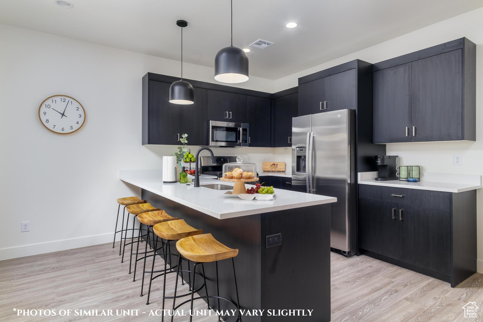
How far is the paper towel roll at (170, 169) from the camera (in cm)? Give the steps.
Endpoints: (169, 156), (169, 183)
True size ≈ 30.6 cm
Apparent size = 183 − 156 = 27 px
Focal length ≈ 280 px
Distance = focal length × true size ÷ apparent size = 280 × 30.6 ÷ 27 = 317.3 cm
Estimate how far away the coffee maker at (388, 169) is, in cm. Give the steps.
Endpoints: (386, 155), (386, 180)
True size ≈ 30.9 cm
Apparent size = 180 − 155 = 25 px
Distance = focal length × true size ÷ apparent size = 280 × 30.9 ÷ 25 = 346.1 cm
